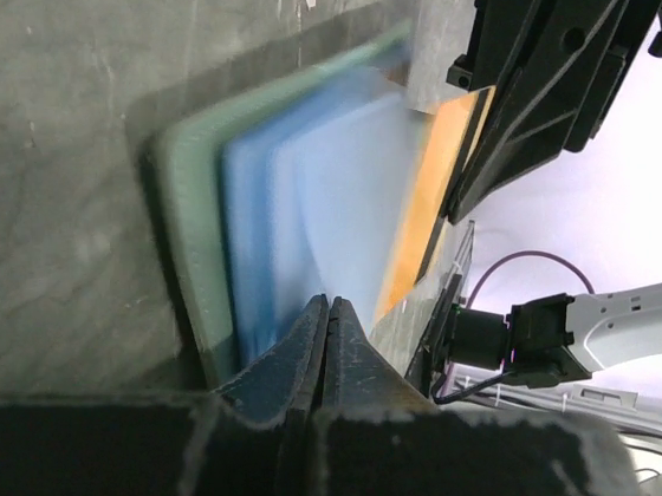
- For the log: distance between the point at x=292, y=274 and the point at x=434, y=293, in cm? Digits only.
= 38.0
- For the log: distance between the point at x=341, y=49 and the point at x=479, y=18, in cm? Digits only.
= 9.2
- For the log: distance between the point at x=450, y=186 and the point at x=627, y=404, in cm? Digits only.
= 83.6
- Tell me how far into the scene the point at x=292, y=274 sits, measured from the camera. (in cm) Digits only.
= 13.8
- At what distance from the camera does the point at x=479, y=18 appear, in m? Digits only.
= 0.234
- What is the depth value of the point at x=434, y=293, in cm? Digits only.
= 49.9
